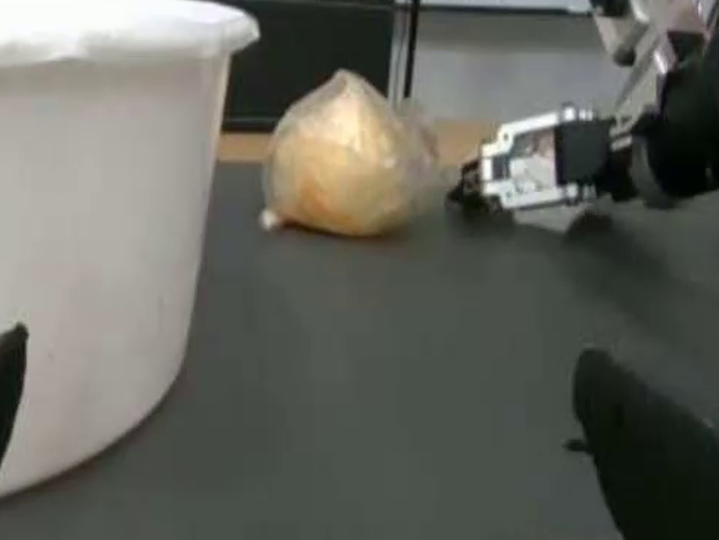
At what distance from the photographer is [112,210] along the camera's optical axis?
0.17m

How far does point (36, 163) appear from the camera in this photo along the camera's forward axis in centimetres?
14.8

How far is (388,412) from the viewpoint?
0.25 m

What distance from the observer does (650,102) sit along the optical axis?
399 mm

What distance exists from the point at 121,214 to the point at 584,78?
352.4cm

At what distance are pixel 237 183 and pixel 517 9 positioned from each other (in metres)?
2.81

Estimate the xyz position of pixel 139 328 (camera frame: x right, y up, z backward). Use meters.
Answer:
(-0.062, -0.012, -0.194)

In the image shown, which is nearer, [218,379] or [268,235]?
[218,379]

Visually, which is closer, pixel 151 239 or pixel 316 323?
pixel 151 239

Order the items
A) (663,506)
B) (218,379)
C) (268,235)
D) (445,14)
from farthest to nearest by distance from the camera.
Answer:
(445,14)
(268,235)
(218,379)
(663,506)

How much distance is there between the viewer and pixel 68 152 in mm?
153

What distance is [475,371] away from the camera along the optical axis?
0.28 metres

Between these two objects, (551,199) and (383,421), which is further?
(551,199)

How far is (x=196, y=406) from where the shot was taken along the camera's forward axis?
23.2 centimetres

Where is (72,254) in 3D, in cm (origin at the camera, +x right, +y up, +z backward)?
(-6.8, 0.3, -16.3)

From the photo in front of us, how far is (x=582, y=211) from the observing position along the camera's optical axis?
1.635 ft

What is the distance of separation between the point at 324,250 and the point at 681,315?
0.553ft

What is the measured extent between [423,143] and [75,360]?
0.873 feet

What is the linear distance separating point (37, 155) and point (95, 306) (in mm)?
38

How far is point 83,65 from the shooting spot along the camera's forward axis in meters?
0.15

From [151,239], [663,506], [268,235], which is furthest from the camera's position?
[268,235]

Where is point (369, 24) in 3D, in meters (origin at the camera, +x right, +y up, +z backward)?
(0.005, 0.163, -0.669)

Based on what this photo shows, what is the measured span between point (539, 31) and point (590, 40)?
233mm
